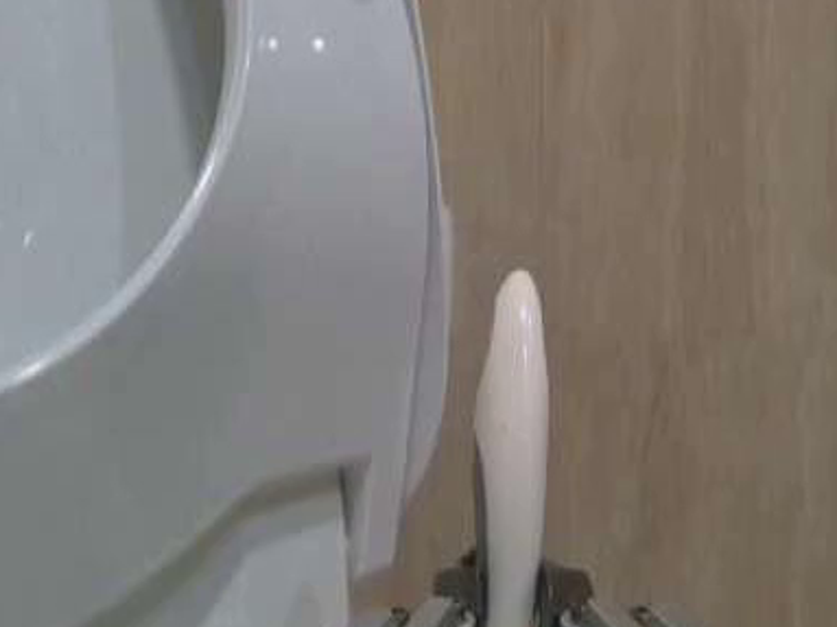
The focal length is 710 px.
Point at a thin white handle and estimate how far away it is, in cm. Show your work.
Position in the image: (512, 468)
Opposite edges: (479, 470), (545, 470)
Apparent size = 545 - 479 = 66 px
Physical size: about 1.9 cm
Depth = focal length * physical size / apparent size = 710 * 1.9 / 66 = 20.4 cm
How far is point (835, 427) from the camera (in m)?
0.473
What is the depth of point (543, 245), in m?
0.606
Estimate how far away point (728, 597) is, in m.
0.512
